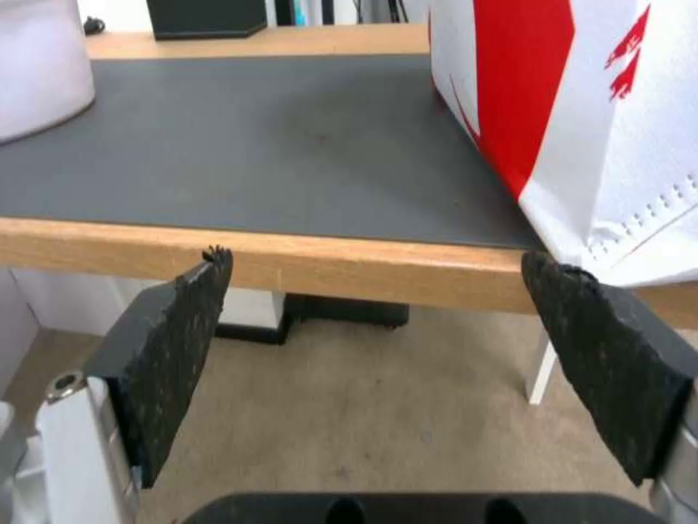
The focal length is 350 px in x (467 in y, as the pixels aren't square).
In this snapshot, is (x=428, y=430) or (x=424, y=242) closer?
(x=424, y=242)

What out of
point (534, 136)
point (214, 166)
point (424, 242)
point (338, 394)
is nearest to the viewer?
point (534, 136)

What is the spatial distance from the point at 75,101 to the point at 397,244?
0.38 m

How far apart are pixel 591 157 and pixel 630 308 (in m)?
0.08

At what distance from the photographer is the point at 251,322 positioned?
1.22 meters

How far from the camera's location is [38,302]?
49.42 inches

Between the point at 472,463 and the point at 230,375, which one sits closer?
the point at 472,463

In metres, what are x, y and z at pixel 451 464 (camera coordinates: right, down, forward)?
(0.266, 0.406, 0.920)

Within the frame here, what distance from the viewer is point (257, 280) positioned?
22.7cm

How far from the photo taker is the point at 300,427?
3.340ft

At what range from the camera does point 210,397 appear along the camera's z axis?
1.10 meters

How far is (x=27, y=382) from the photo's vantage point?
1.17m

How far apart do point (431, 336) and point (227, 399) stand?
682 mm

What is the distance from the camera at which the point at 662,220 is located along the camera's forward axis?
0.15m

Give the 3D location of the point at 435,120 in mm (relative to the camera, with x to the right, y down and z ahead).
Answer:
(82, -100, 336)

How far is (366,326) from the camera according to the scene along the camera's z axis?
1255 mm

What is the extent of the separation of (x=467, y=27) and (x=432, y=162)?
0.268 feet

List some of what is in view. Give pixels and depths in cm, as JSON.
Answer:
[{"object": "red-and-white takeout bag", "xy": [582, 109], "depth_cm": 14.3}]
